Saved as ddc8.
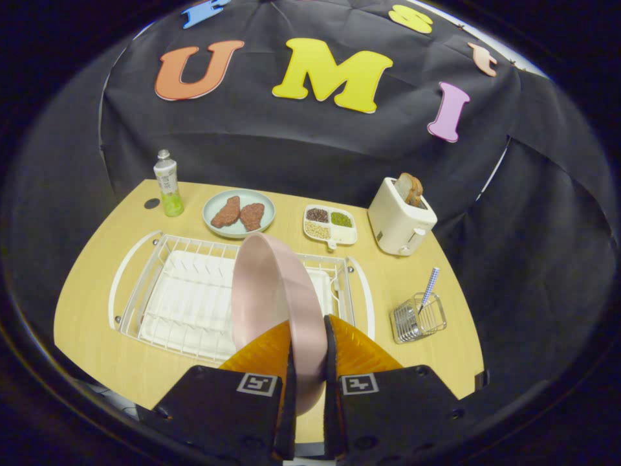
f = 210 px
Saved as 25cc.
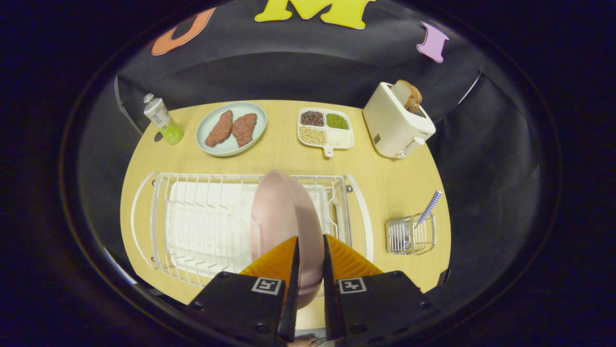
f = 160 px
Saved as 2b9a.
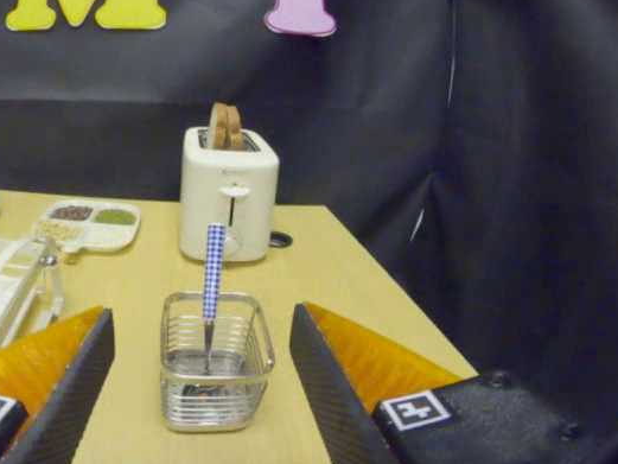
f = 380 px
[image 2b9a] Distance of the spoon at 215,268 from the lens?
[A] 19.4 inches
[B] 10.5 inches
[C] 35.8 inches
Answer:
B
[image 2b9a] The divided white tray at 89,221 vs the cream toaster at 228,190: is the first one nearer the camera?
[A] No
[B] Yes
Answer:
A
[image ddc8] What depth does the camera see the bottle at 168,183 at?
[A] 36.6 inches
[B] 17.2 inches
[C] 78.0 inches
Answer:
B
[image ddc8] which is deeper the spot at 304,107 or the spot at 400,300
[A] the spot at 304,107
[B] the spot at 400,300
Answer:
A
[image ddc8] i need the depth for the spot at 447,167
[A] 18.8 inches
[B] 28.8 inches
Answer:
B
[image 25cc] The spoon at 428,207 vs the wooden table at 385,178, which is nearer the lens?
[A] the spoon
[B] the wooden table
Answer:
A
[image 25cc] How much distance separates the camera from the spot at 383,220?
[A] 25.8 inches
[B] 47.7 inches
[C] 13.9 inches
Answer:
C
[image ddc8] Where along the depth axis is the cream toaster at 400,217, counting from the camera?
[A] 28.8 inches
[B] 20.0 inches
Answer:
B
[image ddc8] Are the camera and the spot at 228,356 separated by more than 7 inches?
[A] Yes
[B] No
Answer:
A
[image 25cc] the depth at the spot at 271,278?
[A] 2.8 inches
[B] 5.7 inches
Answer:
A
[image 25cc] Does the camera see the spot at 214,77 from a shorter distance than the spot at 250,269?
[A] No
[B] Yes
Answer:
A
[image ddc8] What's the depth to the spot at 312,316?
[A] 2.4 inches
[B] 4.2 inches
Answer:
B
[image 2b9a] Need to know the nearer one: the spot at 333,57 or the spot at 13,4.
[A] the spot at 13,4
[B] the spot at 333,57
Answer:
A
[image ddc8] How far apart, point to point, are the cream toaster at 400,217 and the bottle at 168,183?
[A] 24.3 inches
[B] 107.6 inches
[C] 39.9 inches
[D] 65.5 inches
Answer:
A
